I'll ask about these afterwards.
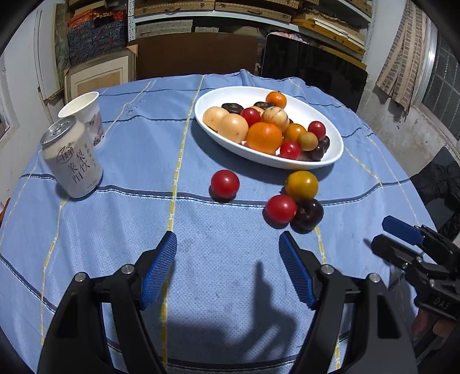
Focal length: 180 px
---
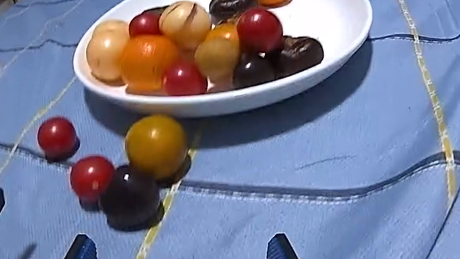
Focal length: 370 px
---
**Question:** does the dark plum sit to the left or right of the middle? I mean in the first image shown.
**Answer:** right

